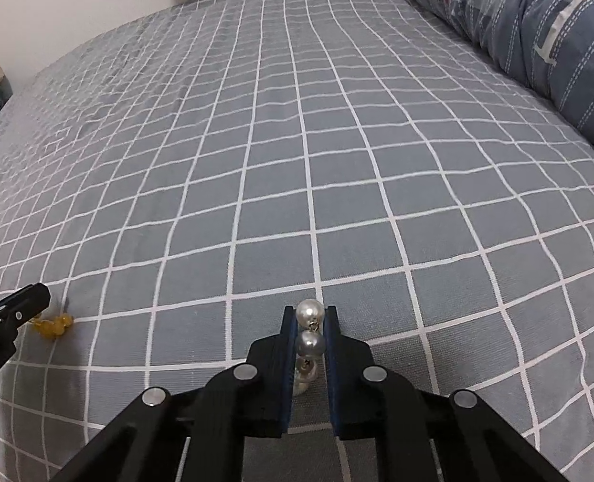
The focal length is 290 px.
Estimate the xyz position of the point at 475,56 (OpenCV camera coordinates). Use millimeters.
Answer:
(292, -311, 350)

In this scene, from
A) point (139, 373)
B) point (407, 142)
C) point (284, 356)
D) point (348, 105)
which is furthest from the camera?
point (348, 105)

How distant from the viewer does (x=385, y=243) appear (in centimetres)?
16.6

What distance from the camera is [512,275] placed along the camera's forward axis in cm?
13.7

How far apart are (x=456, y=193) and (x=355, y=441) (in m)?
0.17

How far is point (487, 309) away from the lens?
13.0cm

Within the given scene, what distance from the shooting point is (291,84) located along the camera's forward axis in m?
0.32

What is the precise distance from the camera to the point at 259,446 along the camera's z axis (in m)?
0.11

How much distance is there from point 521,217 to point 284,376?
0.599 feet

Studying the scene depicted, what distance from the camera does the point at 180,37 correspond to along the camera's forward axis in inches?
20.16

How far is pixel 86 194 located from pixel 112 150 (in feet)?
0.24

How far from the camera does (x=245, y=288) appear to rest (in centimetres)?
16.2

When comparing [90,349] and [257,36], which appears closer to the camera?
[90,349]

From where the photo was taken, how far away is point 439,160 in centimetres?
20.3

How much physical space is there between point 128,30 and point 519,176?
0.99 m

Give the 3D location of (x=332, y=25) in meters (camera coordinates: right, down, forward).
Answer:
(0.061, -0.408, 0.444)

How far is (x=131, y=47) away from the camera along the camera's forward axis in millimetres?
546

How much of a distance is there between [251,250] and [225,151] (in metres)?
0.12

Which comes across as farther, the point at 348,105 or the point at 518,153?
the point at 348,105

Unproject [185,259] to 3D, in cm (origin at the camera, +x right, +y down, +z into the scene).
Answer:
(-7.2, 1.2, 18.0)

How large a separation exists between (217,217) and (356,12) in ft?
1.86

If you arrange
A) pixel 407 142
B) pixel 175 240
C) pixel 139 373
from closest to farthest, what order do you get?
pixel 139 373 < pixel 175 240 < pixel 407 142

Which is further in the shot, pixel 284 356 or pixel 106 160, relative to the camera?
pixel 106 160
